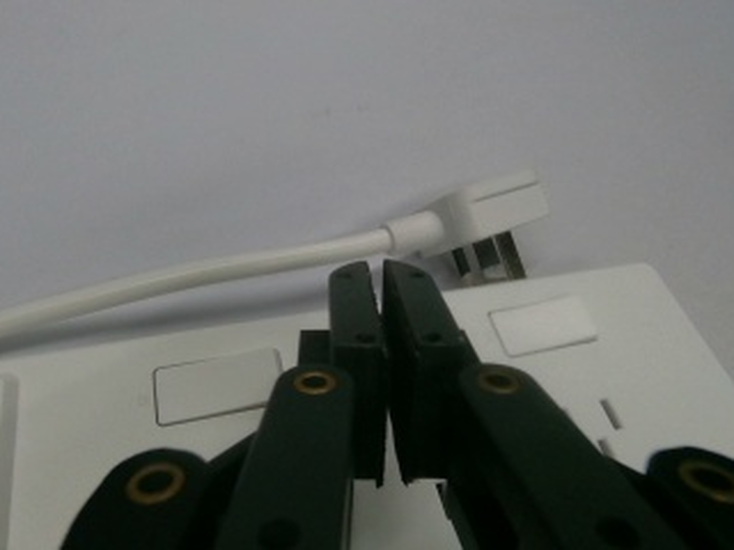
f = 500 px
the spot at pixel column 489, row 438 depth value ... 62 millimetres.
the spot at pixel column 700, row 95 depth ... 275 millimetres.
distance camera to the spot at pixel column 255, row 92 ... 208 millimetres.
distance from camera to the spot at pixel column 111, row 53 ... 204 millimetres.
